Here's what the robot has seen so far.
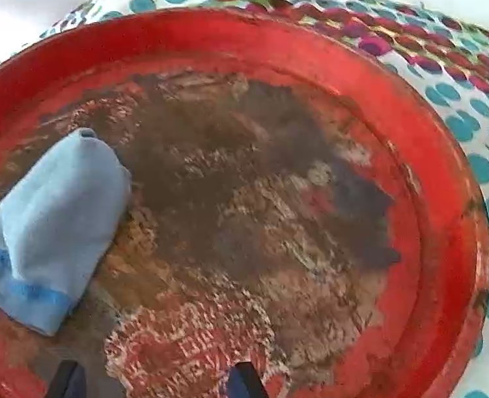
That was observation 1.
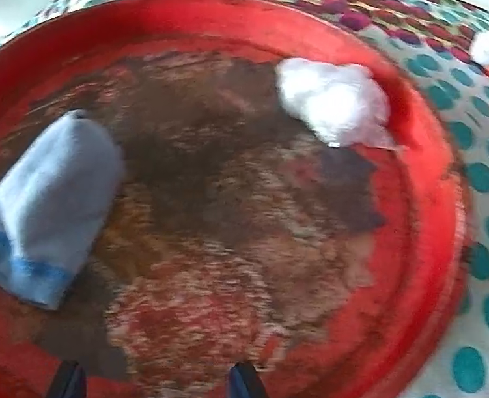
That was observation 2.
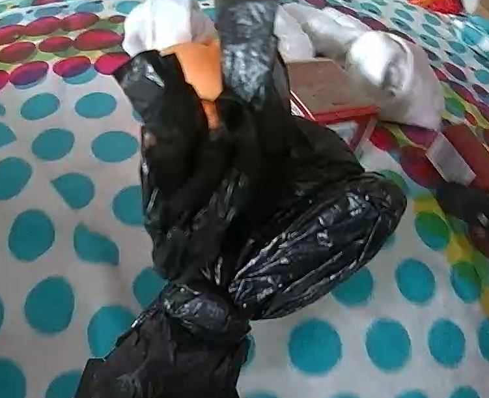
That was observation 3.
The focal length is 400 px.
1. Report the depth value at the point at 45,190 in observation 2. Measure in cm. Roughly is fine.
17 cm
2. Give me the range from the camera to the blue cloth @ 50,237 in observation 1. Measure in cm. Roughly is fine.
17 cm
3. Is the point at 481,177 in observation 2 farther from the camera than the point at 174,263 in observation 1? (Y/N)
Y
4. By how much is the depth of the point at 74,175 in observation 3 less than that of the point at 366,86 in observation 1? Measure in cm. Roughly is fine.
8 cm
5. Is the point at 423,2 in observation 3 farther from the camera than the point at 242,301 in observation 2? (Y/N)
Y
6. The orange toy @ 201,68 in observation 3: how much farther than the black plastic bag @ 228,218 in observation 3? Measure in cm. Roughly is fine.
10 cm
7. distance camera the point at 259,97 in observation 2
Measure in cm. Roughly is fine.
27 cm
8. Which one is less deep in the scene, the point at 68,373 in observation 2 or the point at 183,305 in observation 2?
the point at 68,373 in observation 2
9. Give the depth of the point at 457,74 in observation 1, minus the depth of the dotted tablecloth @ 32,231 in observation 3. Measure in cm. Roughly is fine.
18 cm
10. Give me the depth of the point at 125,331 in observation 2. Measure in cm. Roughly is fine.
17 cm
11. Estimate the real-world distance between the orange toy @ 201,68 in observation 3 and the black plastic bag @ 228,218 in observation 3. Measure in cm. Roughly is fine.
12 cm
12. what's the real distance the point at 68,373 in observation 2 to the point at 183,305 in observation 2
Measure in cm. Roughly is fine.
9 cm
